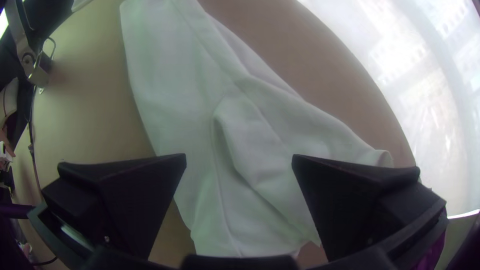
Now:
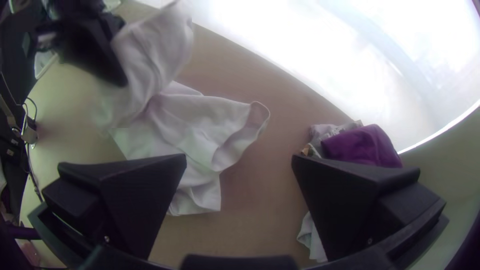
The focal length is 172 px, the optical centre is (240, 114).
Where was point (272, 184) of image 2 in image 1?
hidden
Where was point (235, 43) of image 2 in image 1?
[345, 47]
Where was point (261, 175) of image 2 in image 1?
hidden
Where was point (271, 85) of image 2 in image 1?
[377, 119]
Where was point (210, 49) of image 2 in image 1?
[317, 42]
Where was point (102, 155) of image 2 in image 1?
[122, 145]
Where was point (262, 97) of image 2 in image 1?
[367, 132]
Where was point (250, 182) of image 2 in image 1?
hidden
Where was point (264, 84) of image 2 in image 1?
[371, 115]
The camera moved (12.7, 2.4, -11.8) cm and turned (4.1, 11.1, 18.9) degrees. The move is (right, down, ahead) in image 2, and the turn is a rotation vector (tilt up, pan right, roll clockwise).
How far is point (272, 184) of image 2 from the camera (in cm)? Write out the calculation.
Same point in image 1: hidden, so can't triangulate
Depth by eye ≈ 31.7 cm
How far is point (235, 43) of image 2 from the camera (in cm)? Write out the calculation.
Same point in image 1: (345, 47)
Lens distortion: too large to triangulate
Depth by eye ≈ 47.3 cm
